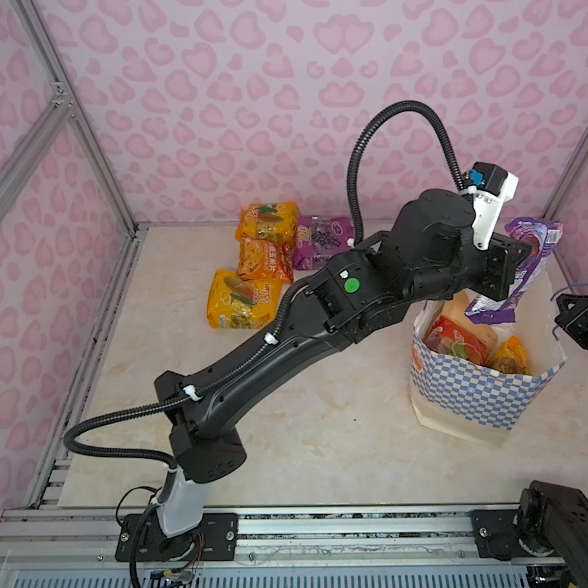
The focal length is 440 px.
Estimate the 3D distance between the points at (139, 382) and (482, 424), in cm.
69.2
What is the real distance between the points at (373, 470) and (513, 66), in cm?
88.1
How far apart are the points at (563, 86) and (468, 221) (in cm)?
78.2
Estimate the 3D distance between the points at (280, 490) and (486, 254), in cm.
59.1
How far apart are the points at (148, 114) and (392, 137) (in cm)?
57.7
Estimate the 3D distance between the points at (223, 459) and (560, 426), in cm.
72.3
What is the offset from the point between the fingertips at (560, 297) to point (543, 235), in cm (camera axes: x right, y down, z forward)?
-7.6, -8.9, -9.5
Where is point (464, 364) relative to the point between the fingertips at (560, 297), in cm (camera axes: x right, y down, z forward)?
-14.5, 10.6, 1.2
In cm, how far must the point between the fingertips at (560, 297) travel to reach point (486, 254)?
26.7
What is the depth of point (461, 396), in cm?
73.9
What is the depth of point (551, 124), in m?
1.043
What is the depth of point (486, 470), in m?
0.827
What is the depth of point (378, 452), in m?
0.842
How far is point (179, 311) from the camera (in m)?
1.059
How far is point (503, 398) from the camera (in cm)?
70.2
